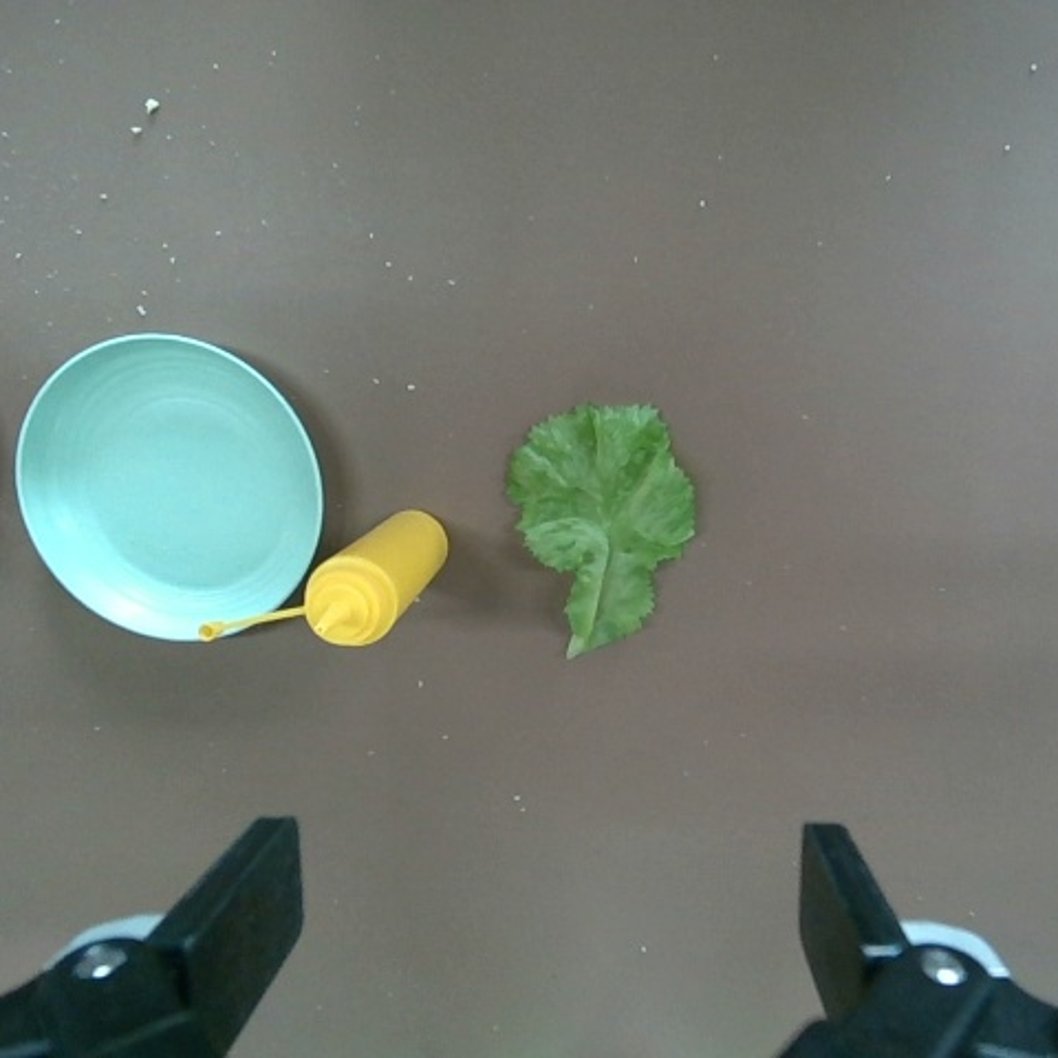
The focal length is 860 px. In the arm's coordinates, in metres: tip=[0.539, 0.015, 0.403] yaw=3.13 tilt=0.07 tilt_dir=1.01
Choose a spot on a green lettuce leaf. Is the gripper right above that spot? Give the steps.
Green lettuce leaf: pixel (602, 512)
Where the gripper would land: (615, 519)
Error right in the image: about -0.007 m
Error up in the image: about 0.005 m
Image right, in the arm's axes = (cos(yaw), sin(yaw)) = (cos(3.13), sin(3.13)) = (-1.000, 0.012)
Image up, in the arm's axes = (-sin(yaw), cos(yaw)) = (-0.012, -1.000)
Move = error right * image right + error up * image up = -0.007 * (-1.000, 0.012) + 0.005 * (-0.012, -1.000) = (0.007, -0.005) m
New position = tip + move = (0.539, 0.015) + (0.007, -0.005) = (0.546, 0.010) m
Distance to move = sqrt(0.007^2 + (-0.005)^2) = 0.009 m
Lined up (within 0.02 m)? 0.009 < 0.02, so yes
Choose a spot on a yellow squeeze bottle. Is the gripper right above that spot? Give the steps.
Yellow squeeze bottle: pixel (373, 578)
Where the gripper would land: (615, 519)
Error right in the image: about -0.117 m
Error up in the image: about -0.007 m
Image right, in the arm's axes = (cos(yaw), sin(yaw)) = (cos(3.13), sin(3.13)) = (-1.000, 0.012)
Image up, in the arm's axes = (-sin(yaw), cos(yaw)) = (-0.012, -1.000)
Move = error right * image right + error up * image up = -0.117 * (-1.000, 0.012) + (-0.007) * (-0.012, -1.000) = (0.117, 0.006) m
New position = tip + move = (0.539, 0.015) + (0.117, 0.006) = (0.656, 0.021) m
Distance to move = sqrt(0.117^2 + 0.006^2) = 0.117 m
Lined up (within 0.02 m)? 0.117 >= 0.02, so no
